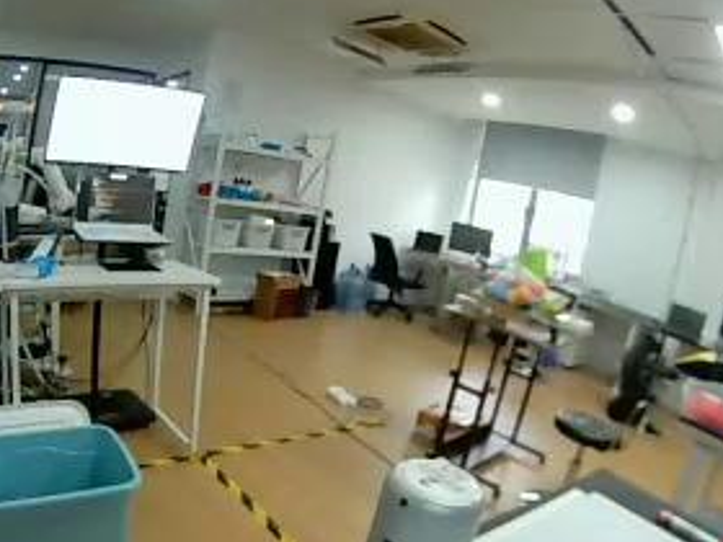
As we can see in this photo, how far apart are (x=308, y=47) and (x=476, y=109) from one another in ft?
6.037

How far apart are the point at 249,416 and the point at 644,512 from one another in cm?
216.8

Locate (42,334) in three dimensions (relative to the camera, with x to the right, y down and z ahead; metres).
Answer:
(-1.796, 0.271, 2.714)

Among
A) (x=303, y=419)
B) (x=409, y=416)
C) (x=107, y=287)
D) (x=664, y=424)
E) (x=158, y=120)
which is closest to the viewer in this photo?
(x=107, y=287)

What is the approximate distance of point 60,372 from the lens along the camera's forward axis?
2.452 m

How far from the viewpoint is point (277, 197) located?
4.937 metres

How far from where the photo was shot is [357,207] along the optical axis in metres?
5.561

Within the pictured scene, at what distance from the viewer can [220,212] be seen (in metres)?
4.709

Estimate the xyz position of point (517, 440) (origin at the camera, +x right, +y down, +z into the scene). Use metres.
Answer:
(0.899, 0.929, 2.911)

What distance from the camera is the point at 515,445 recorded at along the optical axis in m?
2.830

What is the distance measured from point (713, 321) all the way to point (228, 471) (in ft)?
13.412

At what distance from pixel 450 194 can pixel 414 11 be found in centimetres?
278.3

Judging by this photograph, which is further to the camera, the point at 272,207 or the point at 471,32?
the point at 272,207

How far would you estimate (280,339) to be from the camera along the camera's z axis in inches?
157.32

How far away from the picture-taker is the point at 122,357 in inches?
122.59

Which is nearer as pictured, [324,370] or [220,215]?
[324,370]

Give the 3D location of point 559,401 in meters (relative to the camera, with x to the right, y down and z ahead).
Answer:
(1.523, 0.940, 3.914)

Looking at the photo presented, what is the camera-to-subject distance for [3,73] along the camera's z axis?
14.252 feet

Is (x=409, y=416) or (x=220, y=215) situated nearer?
(x=409, y=416)

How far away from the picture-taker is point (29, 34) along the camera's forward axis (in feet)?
14.334

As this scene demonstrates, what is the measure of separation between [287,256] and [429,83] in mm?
2170

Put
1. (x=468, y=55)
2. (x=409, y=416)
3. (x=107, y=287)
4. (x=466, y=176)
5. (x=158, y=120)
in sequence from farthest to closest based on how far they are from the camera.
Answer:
1. (x=466, y=176)
2. (x=468, y=55)
3. (x=409, y=416)
4. (x=158, y=120)
5. (x=107, y=287)

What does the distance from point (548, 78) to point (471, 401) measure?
8.696ft
